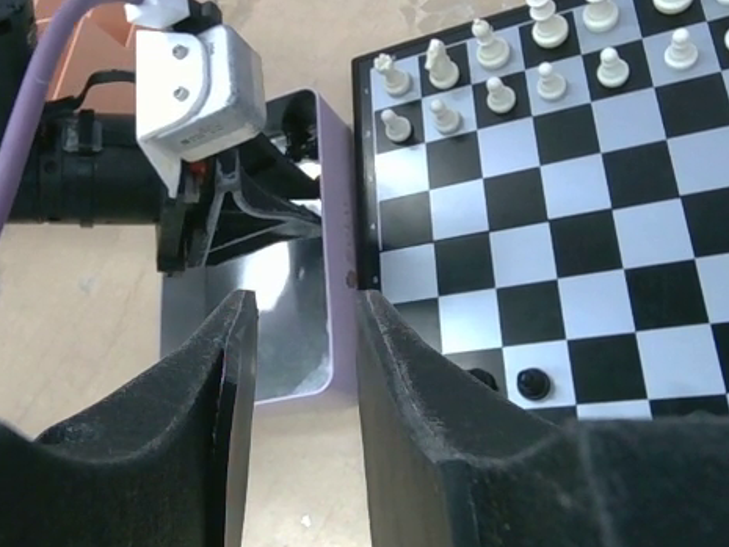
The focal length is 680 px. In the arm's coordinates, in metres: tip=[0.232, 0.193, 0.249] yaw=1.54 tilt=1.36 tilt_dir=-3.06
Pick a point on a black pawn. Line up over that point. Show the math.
Black pawn: at (532, 380)
Where the gripper would land: (526, 435)
Offset right in the image ≈ 0.007 m
Offset up in the image ≈ 0.025 m
Image right, in the arm's axes = (cos(yaw), sin(yaw)) = (cos(1.54), sin(1.54)) = (0.031, 1.000)
Image up, in the arm's axes = (-sin(yaw), cos(yaw)) = (-1.000, 0.031)
Move = offset right × image right + offset up × image up = 0.007 × (0.031, 1.000) + 0.025 × (-1.000, 0.031) = (-0.025, 0.008) m
New position = tip + move = (0.232, 0.193) + (-0.025, 0.008) = (0.207, 0.201) m
Length of the move = √((-0.025)² + 0.008²) = 0.026 m
Lined up to begin with (within 0.02 m)? 0.026 ≥ 0.02, so no
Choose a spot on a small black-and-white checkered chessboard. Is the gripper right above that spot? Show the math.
Small black-and-white checkered chessboard: at (674, 237)
Where the gripper would land: (526, 435)
Offset right in the image ≈ 0.082 m
Offset up in the image ≈ 0.086 m
Image right, in the arm's axes = (cos(yaw), sin(yaw)) = (cos(1.54), sin(1.54)) = (0.031, 1.000)
Image up, in the arm's axes = (-sin(yaw), cos(yaw)) = (-1.000, 0.031)
Move = offset right × image right + offset up × image up = 0.082 × (0.031, 1.000) + 0.086 × (-1.000, 0.031) = (-0.083, 0.085) m
New position = tip + move = (0.232, 0.193) + (-0.083, 0.085) = (0.149, 0.278) m
Length of the move = √((-0.083)² + 0.085²) = 0.119 m
Lined up (within 0.02 m)? 0.119 ≥ 0.02, so no
